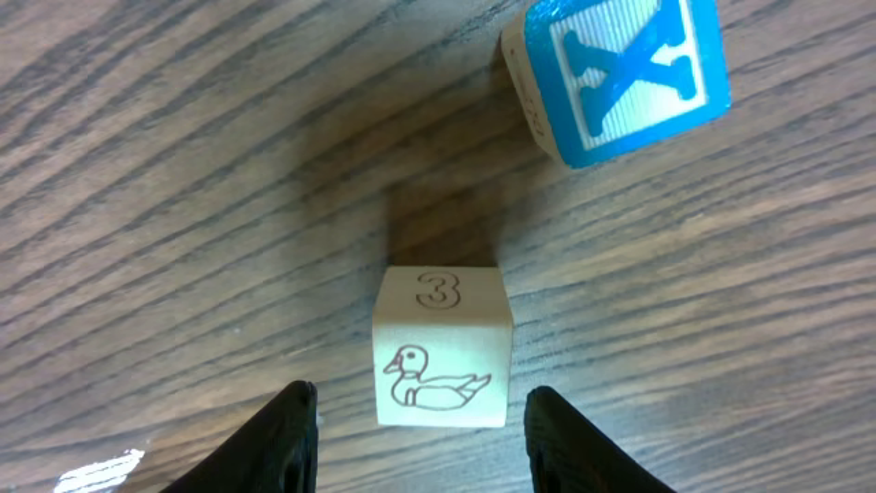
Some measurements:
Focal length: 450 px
What is the duck cube seen at (442, 310)'s position relative to the fingertips, in the tool frame?
Travel 0.2 cm to the right, 1.8 cm up and 1.1 cm forward.
